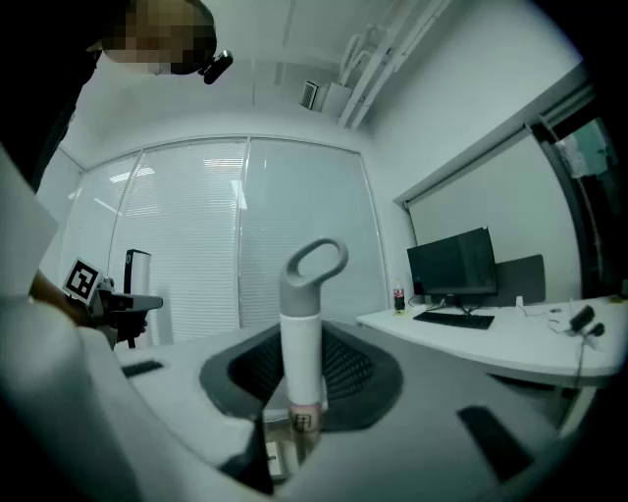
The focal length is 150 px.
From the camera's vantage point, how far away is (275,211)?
3.412 feet

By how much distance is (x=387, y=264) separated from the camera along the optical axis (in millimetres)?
1179

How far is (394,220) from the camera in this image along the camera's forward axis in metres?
1.30

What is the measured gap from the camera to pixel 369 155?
1.41m

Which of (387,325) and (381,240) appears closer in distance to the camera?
(387,325)

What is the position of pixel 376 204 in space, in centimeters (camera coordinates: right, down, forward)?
(61.0, -42.9, 127.8)

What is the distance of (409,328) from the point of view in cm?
61.8

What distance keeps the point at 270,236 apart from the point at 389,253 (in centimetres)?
99.3

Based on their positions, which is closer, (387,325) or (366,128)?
(387,325)

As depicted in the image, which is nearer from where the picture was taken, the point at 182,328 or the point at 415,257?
the point at 182,328

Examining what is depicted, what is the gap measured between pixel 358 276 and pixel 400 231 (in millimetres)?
652

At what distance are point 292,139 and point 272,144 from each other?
7.87 inches

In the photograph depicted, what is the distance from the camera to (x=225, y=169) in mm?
988

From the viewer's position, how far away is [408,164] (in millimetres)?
1089

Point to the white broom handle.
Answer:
(300, 354)

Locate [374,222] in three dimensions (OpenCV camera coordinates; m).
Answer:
(0.568, -0.254, 1.250)

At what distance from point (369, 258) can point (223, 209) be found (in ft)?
3.86

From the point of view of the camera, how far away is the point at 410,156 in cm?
105.1
